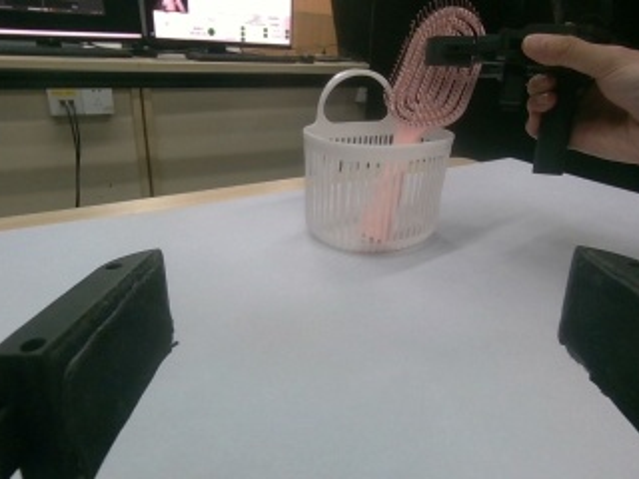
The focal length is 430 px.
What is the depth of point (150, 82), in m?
1.314
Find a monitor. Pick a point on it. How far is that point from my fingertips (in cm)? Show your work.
Where the fingertips would meet: pixel (359, 268), depth ≈ 11.4 cm
Monitor: pixel (214, 24), depth ≈ 169.6 cm
Forward = object depth - fingertip depth = 169.6 - 11.4 = 158.2 cm
Right of the fingertips ≈ -43.5 cm
Down from the fingertips ≈ -85.3 cm
Straight-line distance = sqrt(forward^2 + right^2 + down^2) = sqrt(158.2^2 + (-43.5)^2 + (-85.3)^2) = 184.9 cm
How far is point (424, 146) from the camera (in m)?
0.335
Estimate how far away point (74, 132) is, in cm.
127.6
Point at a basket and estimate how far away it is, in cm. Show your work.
Position in the image: (376, 180)
Edges: (304, 149), (443, 177)
Apparent size = sqrt((443 - 304)^2 + (177 - 149)^2) = 142 px
True size ≈ 12.0 cm
Distance from the camera = focal length * true size / apparent size = 430 * 12.0 / 142 = 36.3 cm
